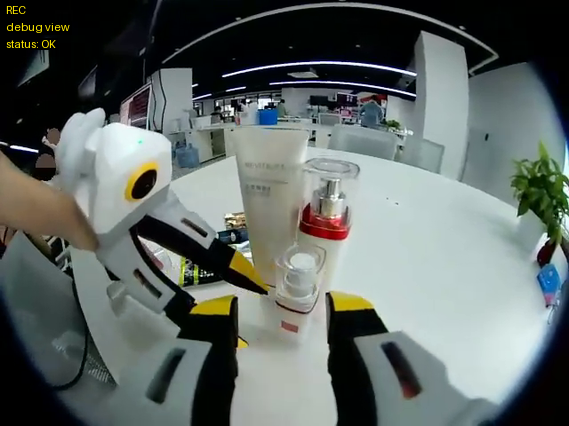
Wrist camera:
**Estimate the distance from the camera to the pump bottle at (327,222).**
0.13 m.

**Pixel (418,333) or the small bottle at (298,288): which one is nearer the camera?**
The small bottle at (298,288).

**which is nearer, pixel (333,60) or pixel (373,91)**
Pixel (333,60).

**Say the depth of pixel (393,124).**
3.88 m.

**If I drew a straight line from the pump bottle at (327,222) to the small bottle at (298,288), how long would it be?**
0.05 m.

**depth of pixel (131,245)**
0.10 m.

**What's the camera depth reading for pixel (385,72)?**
3.41 m.

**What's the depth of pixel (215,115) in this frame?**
3.46 m.

